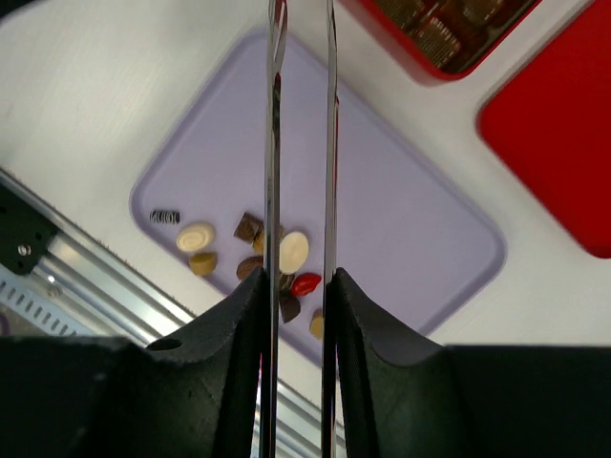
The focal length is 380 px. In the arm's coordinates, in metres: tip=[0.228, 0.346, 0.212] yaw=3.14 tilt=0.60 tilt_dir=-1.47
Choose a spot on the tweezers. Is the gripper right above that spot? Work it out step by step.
Tweezers: pixel (272, 195)
Where the gripper would land: (318, 188)
Offset right in the picture ≈ -0.042 m
Offset up in the picture ≈ -0.007 m
Picture right, in the arm's axes = (cos(yaw), sin(yaw)) = (cos(3.14), sin(3.14)) = (-1.000, 0.002)
Picture up, in the arm's axes = (-sin(yaw), cos(yaw)) = (-0.002, -1.000)
Move = offset right · picture right + offset up · picture up = -0.042 · (-1.000, 0.002) + (-0.007) · (-0.002, -1.000) = (0.042, 0.007) m
Target = tip + move = (0.228, 0.346) + (0.042, 0.007) = (0.270, 0.353) m
Distance to move = √(0.042² + 0.007²) = 0.043 m
Lined up (within 0.02 m)? 0.043 ≥ 0.02, so no
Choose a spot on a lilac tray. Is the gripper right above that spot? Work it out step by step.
Lilac tray: pixel (416, 245)
Where the gripper would land: (318, 188)
Offset right in the picture ≈ 0.093 m
Offset up in the picture ≈ -0.053 m
Picture right, in the arm's axes = (cos(yaw), sin(yaw)) = (cos(3.14), sin(3.14)) = (-1.000, 0.002)
Picture up, in the arm's axes = (-sin(yaw), cos(yaw)) = (-0.002, -1.000)
Move = offset right · picture right + offset up · picture up = 0.093 · (-1.000, 0.002) + (-0.053) · (-0.002, -1.000) = (-0.093, 0.053) m
Target = tip + move = (0.228, 0.346) + (-0.093, 0.053) = (0.135, 0.399) m
Distance to move = √((-0.093)² + 0.053²) = 0.107 m
Lined up (within 0.02 m)? 0.107 ≥ 0.02, so no
